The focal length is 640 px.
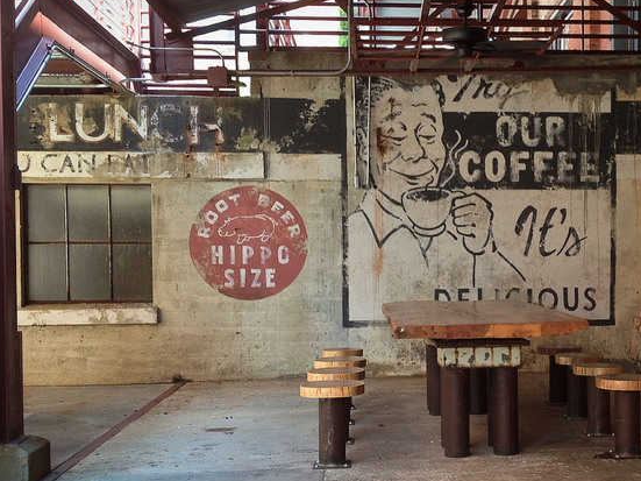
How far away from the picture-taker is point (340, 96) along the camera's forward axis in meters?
7.75

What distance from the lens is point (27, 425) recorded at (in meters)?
5.84

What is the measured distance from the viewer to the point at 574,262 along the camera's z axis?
7.73 m

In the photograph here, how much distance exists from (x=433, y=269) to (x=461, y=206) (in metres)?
0.83

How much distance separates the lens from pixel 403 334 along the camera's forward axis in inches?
172

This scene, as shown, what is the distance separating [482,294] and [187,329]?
354 centimetres

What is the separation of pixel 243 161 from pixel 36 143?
7.96 ft

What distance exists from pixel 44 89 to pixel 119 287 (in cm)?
257

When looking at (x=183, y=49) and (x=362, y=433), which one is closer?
(x=362, y=433)

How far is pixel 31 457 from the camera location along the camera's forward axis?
169 inches

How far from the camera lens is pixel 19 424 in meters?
4.43

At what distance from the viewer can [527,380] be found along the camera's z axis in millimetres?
7441

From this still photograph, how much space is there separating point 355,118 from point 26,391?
494cm

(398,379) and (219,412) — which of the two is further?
(398,379)

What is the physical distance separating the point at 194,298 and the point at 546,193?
4.40m

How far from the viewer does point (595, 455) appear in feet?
15.0

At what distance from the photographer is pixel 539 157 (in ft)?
25.5

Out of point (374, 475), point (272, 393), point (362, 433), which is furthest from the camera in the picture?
point (272, 393)

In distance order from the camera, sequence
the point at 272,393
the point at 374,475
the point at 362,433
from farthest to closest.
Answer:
the point at 272,393
the point at 362,433
the point at 374,475

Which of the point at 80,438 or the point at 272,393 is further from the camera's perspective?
the point at 272,393

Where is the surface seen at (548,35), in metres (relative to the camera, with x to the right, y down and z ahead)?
(2.51, -2.26, 7.09)

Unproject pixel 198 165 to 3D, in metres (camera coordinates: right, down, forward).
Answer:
(-1.45, -0.88, 7.66)

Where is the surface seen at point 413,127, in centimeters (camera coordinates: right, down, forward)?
(112, -136, 777)
